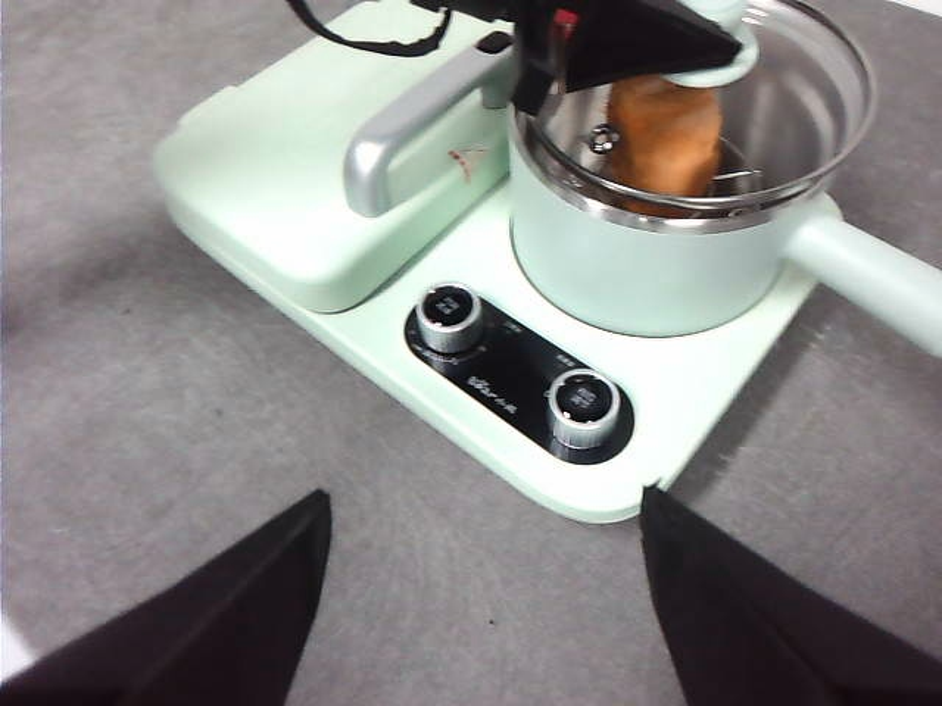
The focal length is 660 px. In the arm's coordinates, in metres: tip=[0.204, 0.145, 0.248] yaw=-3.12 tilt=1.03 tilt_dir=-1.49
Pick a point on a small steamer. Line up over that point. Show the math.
Small steamer: at (648, 265)
Going straight down, the gripper lands: below the image
Gap right in the image ≈ 0.064 m
Gap up in the image ≈ 0.164 m
Image right, in the arm's axes = (cos(yaw), sin(yaw)) = (cos(-3.12), sin(-3.12)) = (-1.000, -0.022)
Image up, in the arm's axes = (-sin(yaw), cos(yaw)) = (0.022, -1.000)
Move = gap right × image right + gap up × image up = 0.064 × (-1.000, -0.022) + 0.164 × (0.022, -1.000) = (-0.060, -0.165) m
New position = tip + move = (0.204, 0.145) + (-0.060, -0.165) = (0.144, -0.020) m
Distance to move = √((-0.060)² + (-0.165)²) = 0.176 m
Lined up before moving (within 0.02 m)? 0.176 ≥ 0.02, so no
